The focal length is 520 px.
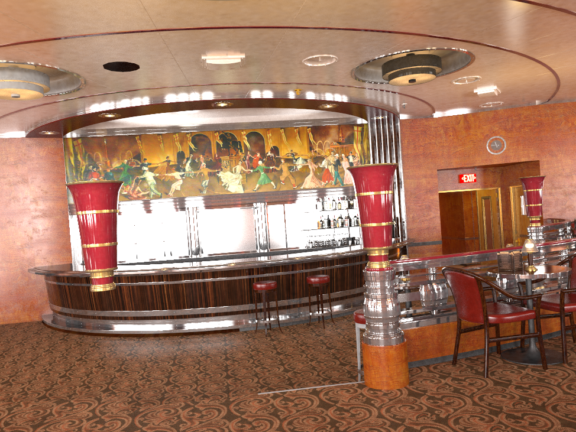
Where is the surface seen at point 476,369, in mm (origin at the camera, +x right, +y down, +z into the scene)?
(1475, 1196, 4071)

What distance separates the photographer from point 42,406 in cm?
391

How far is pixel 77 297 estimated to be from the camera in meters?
8.71

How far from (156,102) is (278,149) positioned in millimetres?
3504

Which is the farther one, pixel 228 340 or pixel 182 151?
pixel 182 151

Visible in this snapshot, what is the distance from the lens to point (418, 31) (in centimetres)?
576

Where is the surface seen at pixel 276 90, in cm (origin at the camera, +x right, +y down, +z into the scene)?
(-18, -191, 802)

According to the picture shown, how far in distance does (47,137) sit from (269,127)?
4.38 metres

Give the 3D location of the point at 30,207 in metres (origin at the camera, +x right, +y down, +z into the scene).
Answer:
(-4.96, -0.17, 10.12)

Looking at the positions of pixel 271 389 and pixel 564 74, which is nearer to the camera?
pixel 271 389

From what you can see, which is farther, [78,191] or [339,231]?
[339,231]

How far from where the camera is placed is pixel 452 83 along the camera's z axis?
829cm

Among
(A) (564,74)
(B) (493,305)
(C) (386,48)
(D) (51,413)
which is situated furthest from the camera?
(A) (564,74)

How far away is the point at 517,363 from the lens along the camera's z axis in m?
4.14

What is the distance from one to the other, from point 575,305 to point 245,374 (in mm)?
3308

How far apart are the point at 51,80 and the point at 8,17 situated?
2.76m

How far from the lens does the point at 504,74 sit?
802 centimetres

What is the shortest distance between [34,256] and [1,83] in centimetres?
478

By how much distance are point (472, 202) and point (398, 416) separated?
11.6 meters

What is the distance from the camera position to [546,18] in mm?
5617

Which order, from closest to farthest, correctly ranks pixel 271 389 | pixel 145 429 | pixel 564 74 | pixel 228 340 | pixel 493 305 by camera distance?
pixel 145 429 → pixel 493 305 → pixel 271 389 → pixel 228 340 → pixel 564 74

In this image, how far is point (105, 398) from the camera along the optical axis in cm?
401

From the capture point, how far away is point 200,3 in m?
4.62
